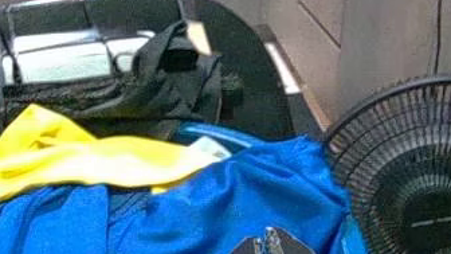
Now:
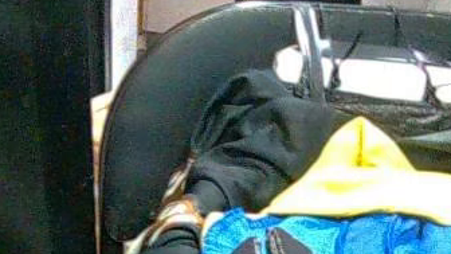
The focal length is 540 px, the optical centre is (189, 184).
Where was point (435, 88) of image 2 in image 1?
[114, 60]
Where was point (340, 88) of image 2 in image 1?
[22, 81]
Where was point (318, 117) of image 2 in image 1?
out of view
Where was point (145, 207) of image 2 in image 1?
out of view
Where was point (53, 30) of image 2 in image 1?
out of view
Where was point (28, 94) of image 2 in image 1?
out of view
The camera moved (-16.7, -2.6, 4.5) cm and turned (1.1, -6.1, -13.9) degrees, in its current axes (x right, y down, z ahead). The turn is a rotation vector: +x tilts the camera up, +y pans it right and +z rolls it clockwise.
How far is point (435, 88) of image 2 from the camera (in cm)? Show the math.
Same point in image 1: (114, 60)
Lens distortion: small
Without the rotation = (114, 60) rotated by (-1.1, 6.1, 13.9) degrees = (202, 64)
Disparity in x = 202 - 435 = -233 px
Pixels from centre = 202 - 189 = 13 px
Depth = (focal length * move right - pixels from centre * move ahead) / disparity = (540 * (-16.7) - 13 * 4.5) / (-233) = (-9018 - 58.5) / (-233) = -9076.5 / (-233) = 39.0 cm
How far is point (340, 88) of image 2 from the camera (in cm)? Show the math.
Same point in image 1: (22, 81)
Lens distortion: small
Without the rotation = (22, 81) rotated by (-1.1, 6.1, 13.9) degrees = (110, 65)
Disparity in x = 110 - 340 = -230 px
Pixels from centre = 110 - 189 = -79 px
Depth = (focal length * move right - pixels from centre * move ahead) / disparity = (540 * (-16.7) - (-79) * 4.5) / (-230) = (-9018 - (-355.5)) / (-230) = -8662.5 / (-230) = 37.7 cm
